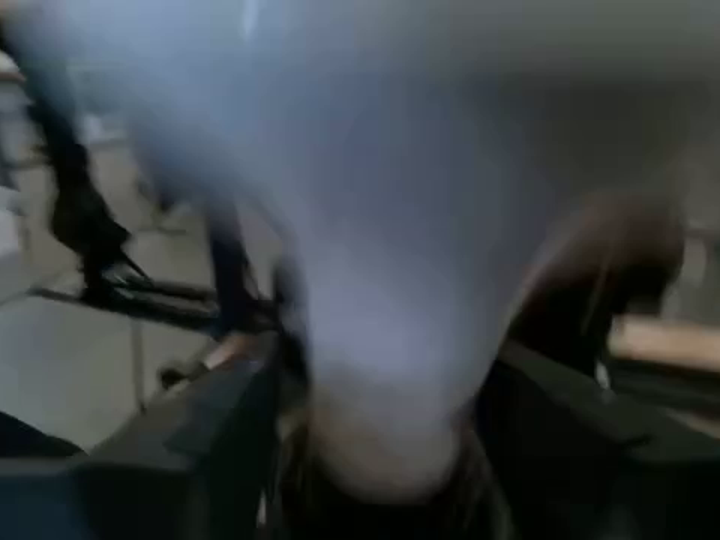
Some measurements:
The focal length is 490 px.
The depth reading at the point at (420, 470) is 10 cm.
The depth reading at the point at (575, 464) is 7 cm.
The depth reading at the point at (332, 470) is 10 cm.
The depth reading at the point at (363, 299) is 8 cm.
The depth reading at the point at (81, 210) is 68 cm.
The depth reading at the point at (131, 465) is 4 cm.
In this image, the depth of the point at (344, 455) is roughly 10 cm.
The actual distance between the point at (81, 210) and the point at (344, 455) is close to 72 cm.
